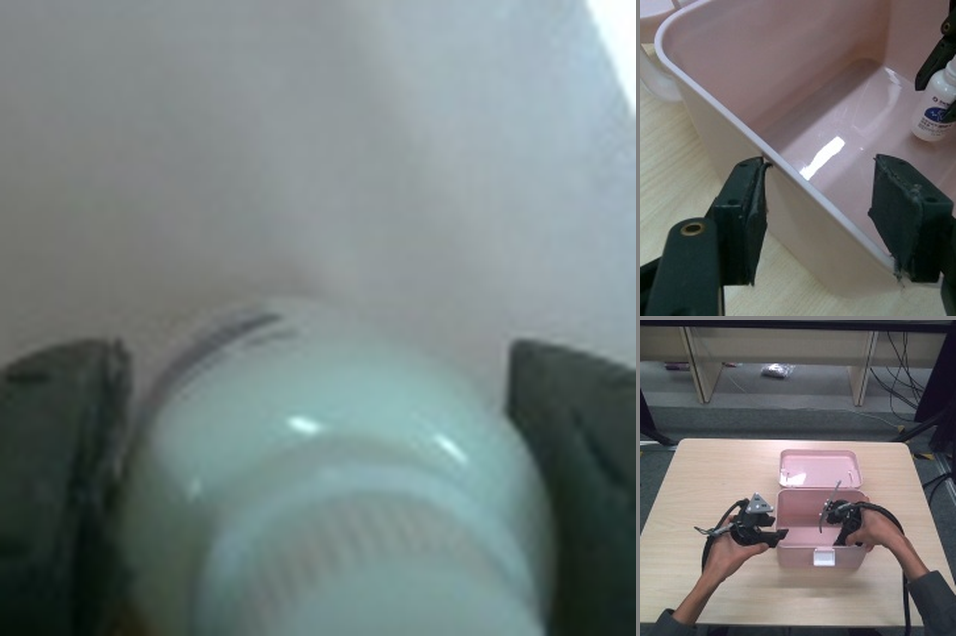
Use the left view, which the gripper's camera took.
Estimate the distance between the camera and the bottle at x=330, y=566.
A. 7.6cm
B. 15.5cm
A. 7.6cm
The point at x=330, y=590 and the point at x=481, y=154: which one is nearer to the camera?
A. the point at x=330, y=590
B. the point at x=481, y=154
A. the point at x=330, y=590
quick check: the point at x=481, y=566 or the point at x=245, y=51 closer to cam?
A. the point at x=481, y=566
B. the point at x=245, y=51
A. the point at x=481, y=566
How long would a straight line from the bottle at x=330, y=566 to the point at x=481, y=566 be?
0.9cm
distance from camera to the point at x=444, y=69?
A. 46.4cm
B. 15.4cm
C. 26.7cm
B. 15.4cm
